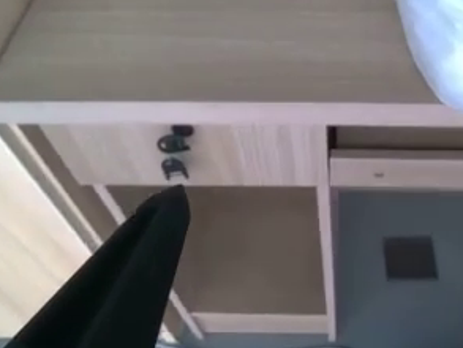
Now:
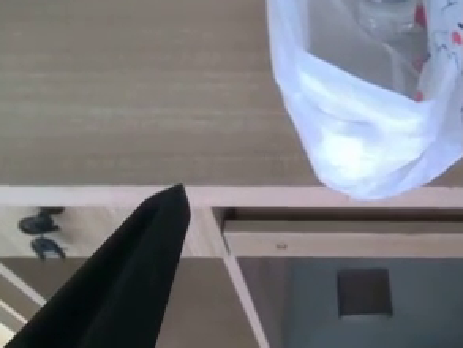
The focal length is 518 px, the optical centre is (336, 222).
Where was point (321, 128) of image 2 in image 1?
[453, 41]
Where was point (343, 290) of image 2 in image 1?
[390, 256]
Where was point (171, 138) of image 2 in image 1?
[295, 65]
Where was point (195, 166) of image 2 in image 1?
[315, 87]
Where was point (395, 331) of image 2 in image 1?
[441, 293]
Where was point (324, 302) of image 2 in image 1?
[373, 267]
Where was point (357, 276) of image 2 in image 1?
[403, 243]
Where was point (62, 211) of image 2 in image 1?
[191, 133]
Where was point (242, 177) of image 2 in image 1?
[364, 97]
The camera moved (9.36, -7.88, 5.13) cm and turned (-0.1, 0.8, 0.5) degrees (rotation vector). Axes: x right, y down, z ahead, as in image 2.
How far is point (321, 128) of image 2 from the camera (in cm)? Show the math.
In image 1: (453, 41)
Lens distortion: small
Corrected for the turn = (453, 41) rotated by (0.1, -0.8, -0.5) degrees = (444, 40)
Shift in x = 444 - 321 = 123 px
Pixels from centre = 444 - 336 = 108 px
Depth = (focal length · move right - pixels from centre · move ahead) / shift = (518 · 9.36 - 108 · 5.13) / 123 = (4848.48 - 554.04) / 123 = 4294.44 / 123 = 34.9 cm
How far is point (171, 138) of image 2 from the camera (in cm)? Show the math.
In image 1: (295, 65)
Lens distortion: small
Corrected for the turn = (295, 65) rotated by (0.1, -0.8, -0.5) degrees = (286, 64)
Shift in x = 286 - 171 = 115 px
Pixels from centre = 286 - 336 = -50 px
Depth = (focal length · move right - pixels from centre · move ahead) / shift = (518 · 9.36 - (-50) · 5.13) / 115 = (4848.48 - (-256.5)) / 115 = 5104.98 / 115 = 44.4 cm
